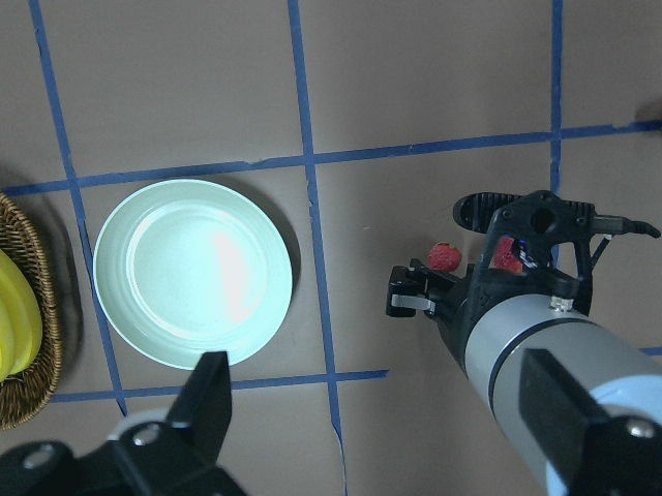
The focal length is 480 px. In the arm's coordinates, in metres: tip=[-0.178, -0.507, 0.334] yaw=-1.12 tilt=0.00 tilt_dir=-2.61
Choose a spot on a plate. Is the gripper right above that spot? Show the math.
Plate: at (191, 264)
Where the gripper would land: (358, 215)
Gap right in the picture ~ -0.170 m
Gap up in the picture ~ -0.046 m
Picture right, in the arm's axes = (cos(yaw), sin(yaw)) = (cos(-1.12), sin(-1.12)) = (0.436, -0.900)
Picture up, in the arm's axes = (-sin(yaw), cos(yaw)) = (0.900, 0.436)
Move = gap right * picture right + gap up * picture up = -0.170 * (0.436, -0.900) + (-0.046) * (0.900, 0.436) = (-0.116, 0.133) m
Target = tip + move = (-0.178, -0.507) + (-0.116, 0.133) = (-0.294, -0.374) m
Distance to move = sqrt((-0.116)**2 + 0.133**2) = 0.176 m
Lined up (within 0.02 m)? 0.176 >= 0.02, so no
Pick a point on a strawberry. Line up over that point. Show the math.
Strawberry: at (445, 257)
Where the gripper would land: (358, 215)
Gap right in the picture ~ 0.085 m
Gap up in the picture ~ -0.041 m
Picture right, in the arm's axes = (cos(yaw), sin(yaw)) = (cos(-1.12), sin(-1.12)) = (0.436, -0.900)
Picture up, in the arm's axes = (-sin(yaw), cos(yaw)) = (0.900, 0.436)
Move = gap right * picture right + gap up * picture up = 0.085 * (0.436, -0.900) + (-0.041) * (0.900, 0.436) = (0.000, -0.094) m
Target = tip + move = (-0.178, -0.507) + (0.000, -0.094) = (-0.178, -0.601) m
Distance to move = sqrt(0.000**2 + (-0.094)**2) = 0.094 m
Lined up already (within 0.02 m)? 0.094 >= 0.02, so no
